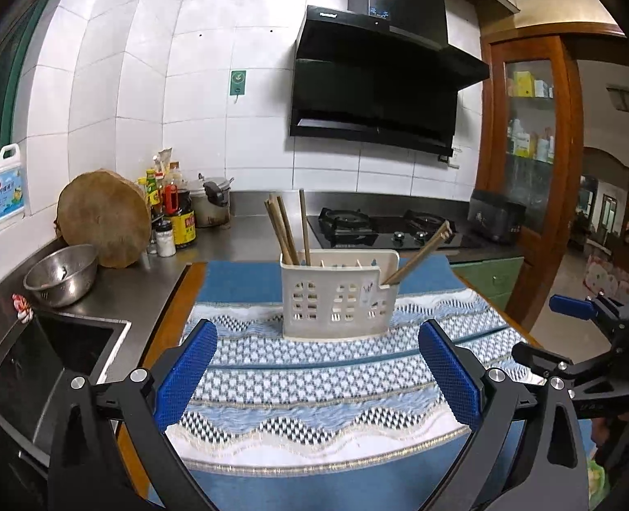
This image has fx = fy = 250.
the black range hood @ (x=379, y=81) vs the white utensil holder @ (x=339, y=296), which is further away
The black range hood
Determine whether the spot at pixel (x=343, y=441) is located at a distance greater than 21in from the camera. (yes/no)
No
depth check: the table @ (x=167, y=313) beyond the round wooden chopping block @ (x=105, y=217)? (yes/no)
No
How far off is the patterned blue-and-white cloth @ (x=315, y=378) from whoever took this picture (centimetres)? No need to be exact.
34cm
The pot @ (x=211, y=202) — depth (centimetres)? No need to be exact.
89cm
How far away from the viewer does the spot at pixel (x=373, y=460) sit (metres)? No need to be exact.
0.22m
